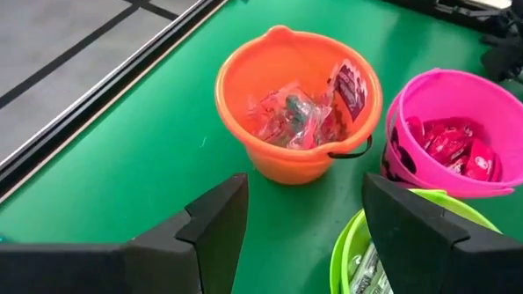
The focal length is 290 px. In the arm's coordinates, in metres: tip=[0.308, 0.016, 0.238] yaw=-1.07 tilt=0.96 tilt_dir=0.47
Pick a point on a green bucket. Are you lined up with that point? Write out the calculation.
Green bucket: at (354, 239)
Spot straight below the gripper: (285, 283)
Offset right in the picture ≈ 0.056 m
Offset up in the picture ≈ 0.021 m
Picture right, in the arm's axes = (cos(yaw), sin(yaw)) = (cos(-1.07), sin(-1.07)) = (0.480, -0.877)
Picture up, in the arm's axes = (-sin(yaw), cos(yaw)) = (0.877, 0.480)
Move = offset right · picture right + offset up · picture up = 0.056 · (0.480, -0.877) + 0.021 · (0.877, 0.480) = (0.045, -0.039) m
Target = tip + move = (0.308, 0.016) + (0.045, -0.039) = (0.353, -0.023) m
Length of the move = √(0.045² + (-0.039)²) = 0.060 m
Lined up (within 0.02 m)? 0.060 ≥ 0.02, so no
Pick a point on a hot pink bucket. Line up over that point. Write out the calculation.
Hot pink bucket: at (446, 92)
Spot straight below the gripper: (285, 283)
Offset right in the picture ≈ 0.198 m
Offset up in the picture ≈ 0.199 m
Picture right, in the arm's axes = (cos(yaw), sin(yaw)) = (cos(-1.07), sin(-1.07)) = (0.480, -0.877)
Picture up, in the arm's axes = (-sin(yaw), cos(yaw)) = (0.877, 0.480)
Move = offset right · picture right + offset up · picture up = 0.198 · (0.480, -0.877) + 0.199 · (0.877, 0.480) = (0.270, -0.078) m
Target = tip + move = (0.308, 0.016) + (0.270, -0.078) = (0.578, -0.062) m
Length of the move = √(0.270² + (-0.078)²) = 0.281 m
Lined up before the move (within 0.02 m)? 0.281 ≥ 0.02, so no
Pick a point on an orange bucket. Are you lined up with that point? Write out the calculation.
Orange bucket: at (287, 56)
Spot straight below the gripper: (285, 283)
Offset right in the picture ≈ 0.000 m
Offset up in the picture ≈ 0.231 m
Picture right, in the arm's axes = (cos(yaw), sin(yaw)) = (cos(-1.07), sin(-1.07)) = (0.480, -0.877)
Picture up, in the arm's axes = (-sin(yaw), cos(yaw)) = (0.877, 0.480)
Move = offset right · picture right + offset up · picture up = 0.000 · (0.480, -0.877) + 0.231 · (0.877, 0.480) = (0.203, 0.111) m
Target = tip + move = (0.308, 0.016) + (0.203, 0.111) = (0.511, 0.127) m
Length of the move = √(0.203² + 0.111²) = 0.231 m
Lined up (within 0.02 m)? 0.231 ≥ 0.02, so no
